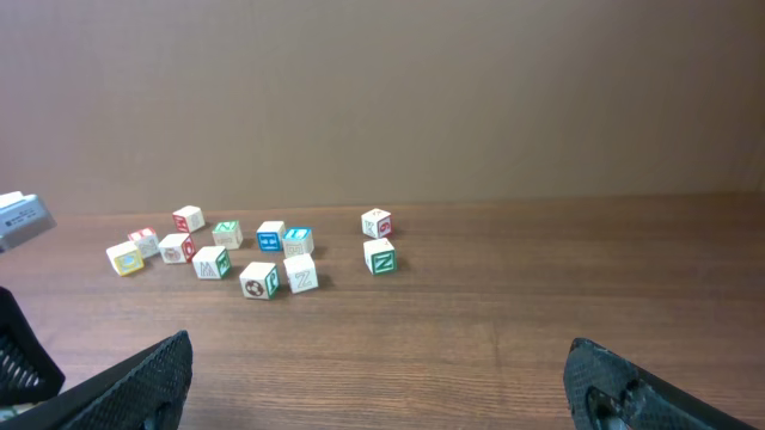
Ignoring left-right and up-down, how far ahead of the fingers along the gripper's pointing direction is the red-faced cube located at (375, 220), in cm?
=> The along-axis distance from the fingertips to the red-faced cube located at (375, 220) works out to 40.0cm.
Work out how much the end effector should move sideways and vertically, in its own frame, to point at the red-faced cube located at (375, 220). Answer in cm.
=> The alignment correction needed for the red-faced cube located at (375, 220) in the gripper's frame is 0.7cm to the left and 15.4cm down.
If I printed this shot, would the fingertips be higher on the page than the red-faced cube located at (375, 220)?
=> No.
